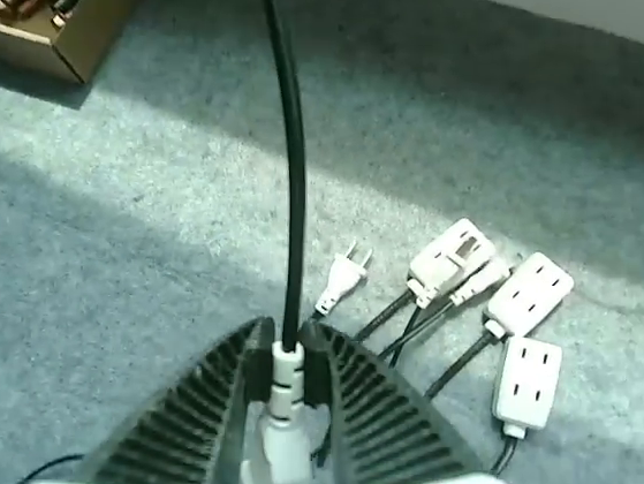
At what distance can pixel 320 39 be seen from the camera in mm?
399

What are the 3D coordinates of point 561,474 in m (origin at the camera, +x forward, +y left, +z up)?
(0.297, -0.136, -0.132)

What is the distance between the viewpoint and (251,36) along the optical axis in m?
0.404

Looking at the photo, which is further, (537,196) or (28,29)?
(28,29)

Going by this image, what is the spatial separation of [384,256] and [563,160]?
14.0 centimetres

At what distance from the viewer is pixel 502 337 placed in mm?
318

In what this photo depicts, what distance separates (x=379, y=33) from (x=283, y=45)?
32.2 cm

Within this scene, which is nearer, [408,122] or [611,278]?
[611,278]

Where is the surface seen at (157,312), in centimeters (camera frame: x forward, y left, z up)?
(34.2, 10.8, -4.6)

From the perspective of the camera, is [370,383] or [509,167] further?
[509,167]

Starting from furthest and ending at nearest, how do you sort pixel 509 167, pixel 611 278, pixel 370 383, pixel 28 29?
pixel 28 29, pixel 509 167, pixel 611 278, pixel 370 383

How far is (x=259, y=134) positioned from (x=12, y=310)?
0.206 m

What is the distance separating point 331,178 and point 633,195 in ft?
0.656

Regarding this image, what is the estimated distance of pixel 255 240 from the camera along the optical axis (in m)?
0.352

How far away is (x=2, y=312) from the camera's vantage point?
350mm

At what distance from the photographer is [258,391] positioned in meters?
0.115

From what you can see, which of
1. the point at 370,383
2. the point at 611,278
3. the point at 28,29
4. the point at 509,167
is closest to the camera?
the point at 370,383

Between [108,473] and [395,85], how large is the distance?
0.348m

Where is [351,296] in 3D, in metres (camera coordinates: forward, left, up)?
(0.335, -0.019, -0.035)

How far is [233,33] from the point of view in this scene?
40.7 cm

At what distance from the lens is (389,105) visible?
376mm

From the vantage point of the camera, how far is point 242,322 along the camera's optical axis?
0.335m

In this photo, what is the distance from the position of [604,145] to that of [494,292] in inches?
5.16
